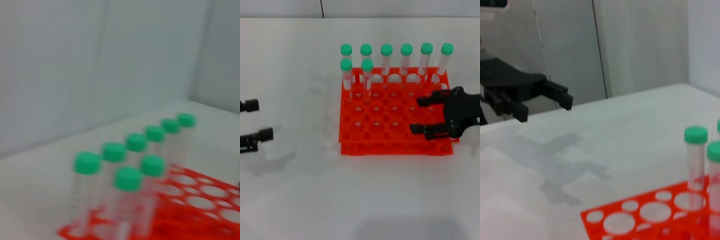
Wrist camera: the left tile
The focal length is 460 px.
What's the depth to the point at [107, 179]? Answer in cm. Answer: About 38.6 cm
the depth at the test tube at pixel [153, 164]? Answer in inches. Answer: About 15.0 in
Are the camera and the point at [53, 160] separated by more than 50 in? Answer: No
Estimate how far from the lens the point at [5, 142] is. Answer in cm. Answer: About 60.5 cm
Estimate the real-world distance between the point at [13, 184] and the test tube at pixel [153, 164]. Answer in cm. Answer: About 22.4 cm
